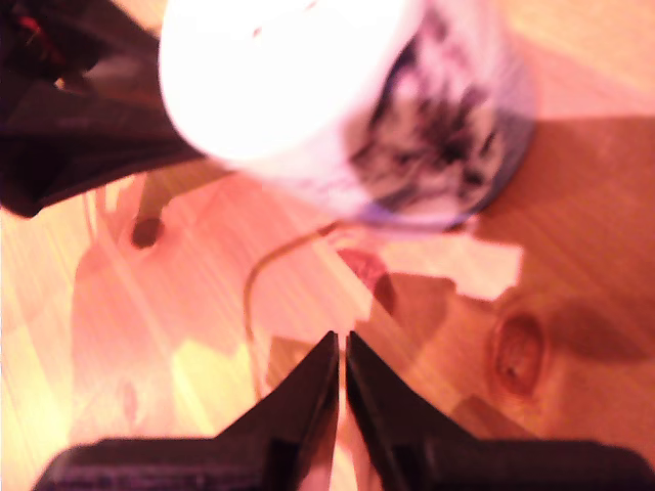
From the viewpoint of this photo, point (636, 390) is 12.1 cm away.
The camera is separated from point (249, 145) by 10.3 cm.
Between point (130, 403) and point (18, 24), the object deeper in the scene is point (130, 403).
Checking point (282, 221) against point (557, 233), the one with less depth is point (557, 233).
Point (228, 254) appears at a camera distance of 21.1 cm.
Point (282, 221) and point (249, 145) sit about 9.4 cm from each other.
